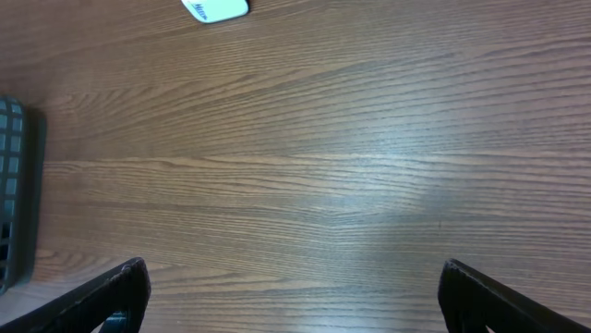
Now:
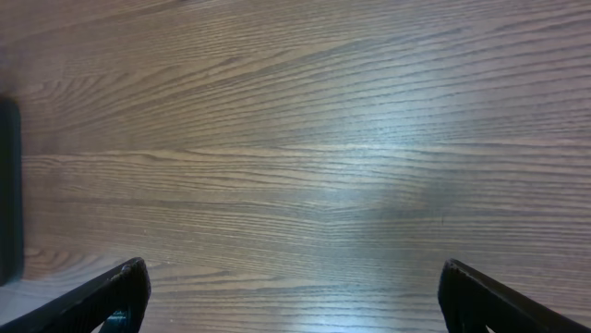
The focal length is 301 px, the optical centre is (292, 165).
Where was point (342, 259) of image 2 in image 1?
[345, 261]
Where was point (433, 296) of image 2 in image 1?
[432, 297]
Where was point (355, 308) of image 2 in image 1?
[357, 309]
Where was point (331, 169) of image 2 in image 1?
[336, 177]
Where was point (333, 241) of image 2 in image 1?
[338, 244]
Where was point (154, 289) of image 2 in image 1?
[163, 291]
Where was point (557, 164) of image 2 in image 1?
[542, 173]
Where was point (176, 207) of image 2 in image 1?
[190, 211]
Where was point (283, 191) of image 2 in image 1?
[291, 196]
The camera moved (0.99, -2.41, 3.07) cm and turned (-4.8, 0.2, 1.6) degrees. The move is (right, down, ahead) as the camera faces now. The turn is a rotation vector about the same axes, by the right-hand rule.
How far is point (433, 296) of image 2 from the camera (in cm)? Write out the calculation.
Same point in image 1: (432, 297)
Lens distortion: small
With the camera's turn undone = (432, 297) rotated by (4.8, -0.2, -1.6) degrees = (429, 264)
Shift in y = 264 − 296 = -32 px
Pixels from centre = 264 − 165 = 99 px
Depth = (focal length × move down − pixels from centre × move ahead) / shift = (301 × (-2.41) − 99 × 3.07) / (-32) = (-725.41 − 303.93) / (-32) = -1029.34 / (-32) = 32.2 cm
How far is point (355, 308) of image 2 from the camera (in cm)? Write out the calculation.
Same point in image 1: (357, 309)
Lens distortion: small
With the camera's turn undone = (357, 309) rotated by (4.8, -0.2, -1.6) degrees = (357, 277)
Shift in y = 277 − 308 = -31 px
Pixels from centre = 277 − 165 = 112 px
Depth = (focal length × move down − pixels from centre × move ahead) / shift = (301 × (-2.41) − 112 × 3.07) / (-31) = (-725.41 − 343.84) / (-31) = -1069.25 / (-31) = 34.5 cm
